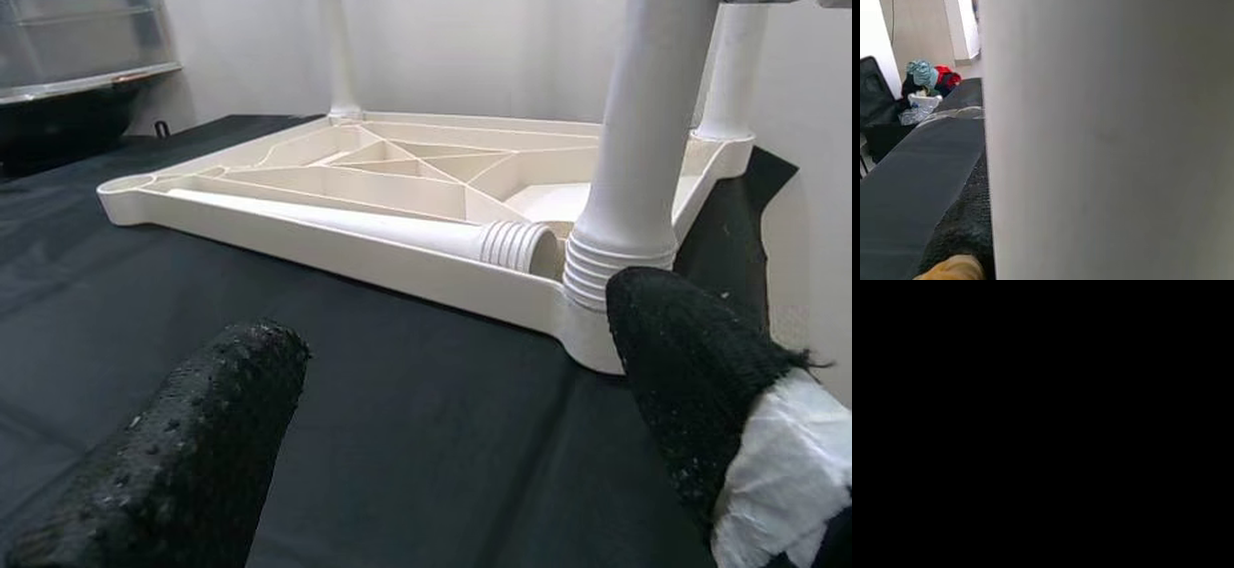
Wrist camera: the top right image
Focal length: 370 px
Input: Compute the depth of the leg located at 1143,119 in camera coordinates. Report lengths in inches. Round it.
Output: 2in.
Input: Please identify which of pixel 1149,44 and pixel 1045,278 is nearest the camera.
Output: Pixel 1149,44.
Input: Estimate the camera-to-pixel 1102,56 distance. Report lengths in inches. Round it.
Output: 2in.
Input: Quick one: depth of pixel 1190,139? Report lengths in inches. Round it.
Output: 2in.
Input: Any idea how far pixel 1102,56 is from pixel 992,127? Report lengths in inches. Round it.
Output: 1in.
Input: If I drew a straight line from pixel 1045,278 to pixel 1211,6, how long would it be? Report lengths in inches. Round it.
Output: 2in.
